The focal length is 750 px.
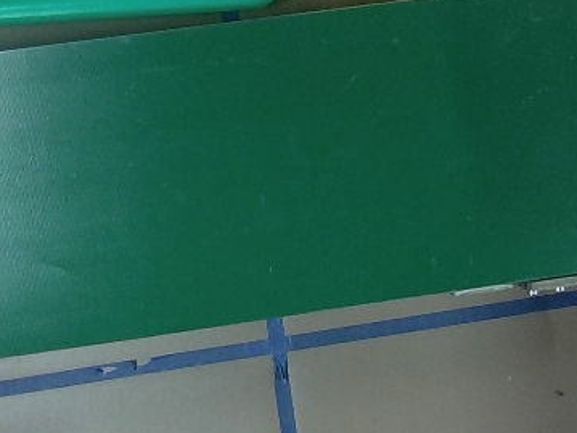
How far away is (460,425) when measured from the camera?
0.473 meters

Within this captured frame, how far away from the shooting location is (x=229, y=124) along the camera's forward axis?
378 millimetres

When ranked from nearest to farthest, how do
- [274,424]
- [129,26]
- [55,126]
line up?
[55,126] < [129,26] < [274,424]

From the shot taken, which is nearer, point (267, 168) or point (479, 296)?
point (267, 168)

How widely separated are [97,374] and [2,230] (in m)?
0.122

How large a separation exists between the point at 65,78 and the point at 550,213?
10.07 inches

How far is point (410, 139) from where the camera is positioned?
0.384 meters

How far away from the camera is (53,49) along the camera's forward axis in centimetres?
37.0

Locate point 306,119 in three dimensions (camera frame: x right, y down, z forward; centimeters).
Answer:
(0.9, -4.8, 38.0)

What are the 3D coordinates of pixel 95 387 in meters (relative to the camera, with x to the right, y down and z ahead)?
(-0.119, 0.105, 0.456)

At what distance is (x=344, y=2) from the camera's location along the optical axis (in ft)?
1.453

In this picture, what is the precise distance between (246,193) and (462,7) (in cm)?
14.2

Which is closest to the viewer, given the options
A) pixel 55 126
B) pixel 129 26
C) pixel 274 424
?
pixel 55 126

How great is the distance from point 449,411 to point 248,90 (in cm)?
24.2

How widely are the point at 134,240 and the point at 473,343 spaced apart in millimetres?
224

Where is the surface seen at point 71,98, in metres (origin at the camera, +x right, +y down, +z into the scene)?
(-0.107, -0.057, 0.373)

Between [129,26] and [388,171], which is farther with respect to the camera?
[129,26]

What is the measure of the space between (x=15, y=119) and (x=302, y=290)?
0.166m

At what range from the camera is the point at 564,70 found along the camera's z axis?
1.265 feet

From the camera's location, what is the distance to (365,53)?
1.242 feet

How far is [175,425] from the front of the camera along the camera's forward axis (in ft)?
1.516

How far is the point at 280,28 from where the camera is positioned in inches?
14.75

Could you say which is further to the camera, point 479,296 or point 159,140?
point 479,296
